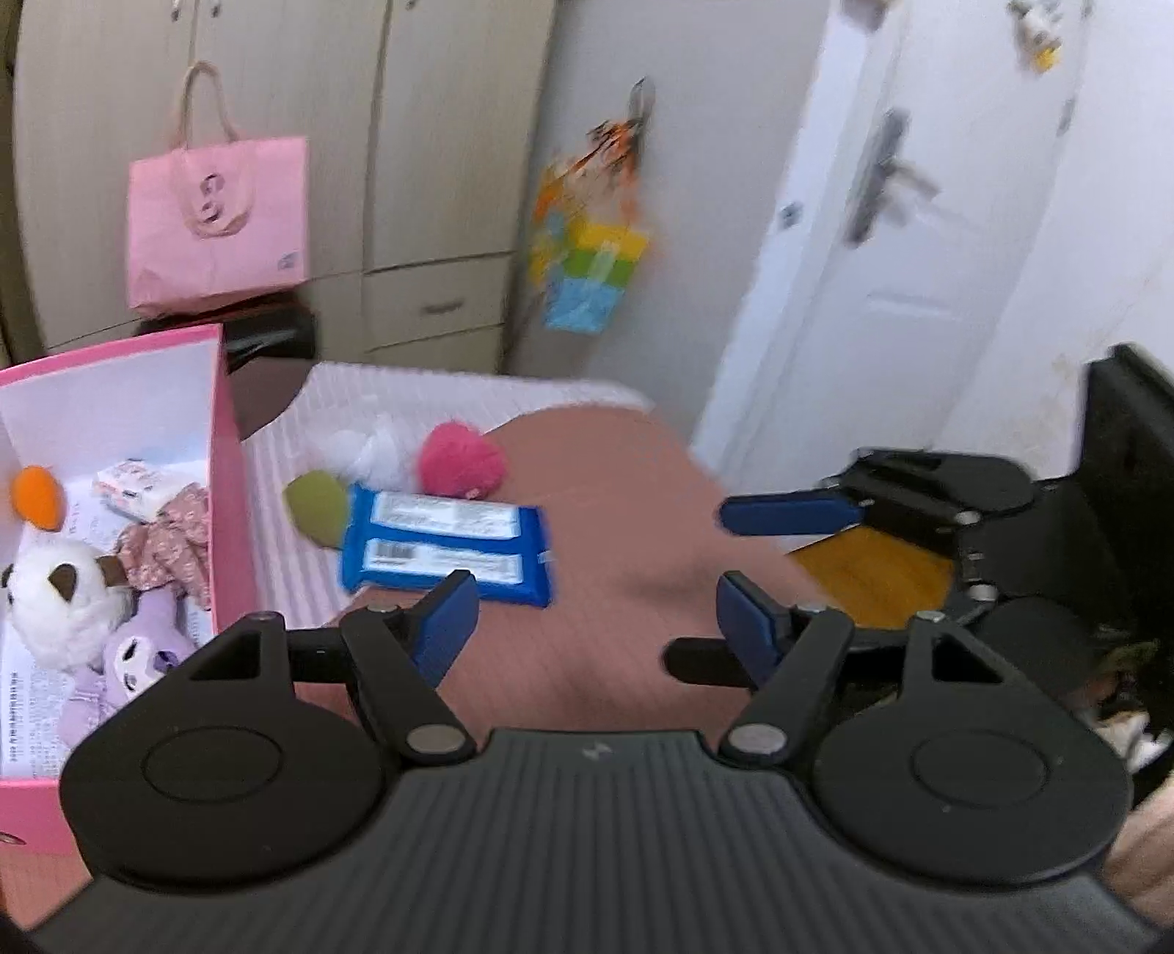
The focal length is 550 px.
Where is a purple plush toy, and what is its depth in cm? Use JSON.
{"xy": [140, 650], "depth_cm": 18.6}
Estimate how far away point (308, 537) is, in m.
0.307
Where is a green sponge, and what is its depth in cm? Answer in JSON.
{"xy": [316, 503], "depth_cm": 30.6}
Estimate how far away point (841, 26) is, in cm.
46.8
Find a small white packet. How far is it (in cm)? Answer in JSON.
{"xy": [129, 481], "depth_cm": 26.5}
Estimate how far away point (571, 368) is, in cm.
112.9
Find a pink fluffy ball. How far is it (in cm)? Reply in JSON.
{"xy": [459, 463], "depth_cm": 36.0}
